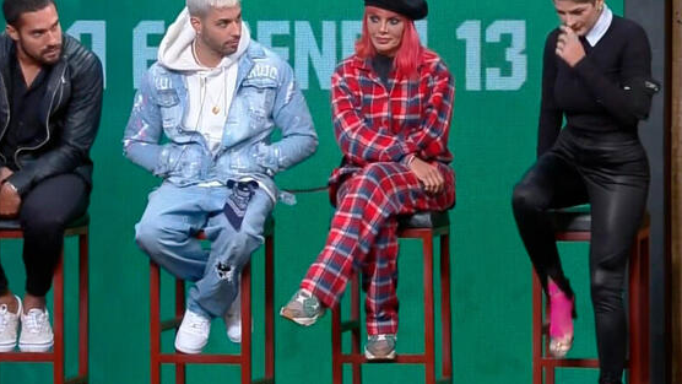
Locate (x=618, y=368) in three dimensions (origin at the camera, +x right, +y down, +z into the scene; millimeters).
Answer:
(803, 510, 9672)

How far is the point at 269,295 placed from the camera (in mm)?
10382

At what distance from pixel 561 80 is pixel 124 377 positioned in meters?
2.78

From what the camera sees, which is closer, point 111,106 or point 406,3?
point 406,3

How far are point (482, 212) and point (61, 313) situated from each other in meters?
1.85

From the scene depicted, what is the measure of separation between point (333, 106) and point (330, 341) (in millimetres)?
1861

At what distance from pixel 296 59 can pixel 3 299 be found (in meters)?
1.73

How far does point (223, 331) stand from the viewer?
11.9 metres

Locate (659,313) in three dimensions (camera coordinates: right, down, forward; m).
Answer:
(1.08, 0.41, 11.31)

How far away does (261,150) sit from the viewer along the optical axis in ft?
33.4

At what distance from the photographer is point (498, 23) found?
11463mm

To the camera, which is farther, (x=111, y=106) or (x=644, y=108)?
(x=111, y=106)

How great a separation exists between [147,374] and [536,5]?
194 centimetres

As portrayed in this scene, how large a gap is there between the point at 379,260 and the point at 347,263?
0.97 ft

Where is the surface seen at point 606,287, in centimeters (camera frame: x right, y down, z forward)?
(76, 27, 956)

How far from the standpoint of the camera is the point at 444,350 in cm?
1039

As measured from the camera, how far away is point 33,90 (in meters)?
10.4

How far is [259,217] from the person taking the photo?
996cm

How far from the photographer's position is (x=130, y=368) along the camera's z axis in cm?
1195

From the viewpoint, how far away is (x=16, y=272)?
12.0m
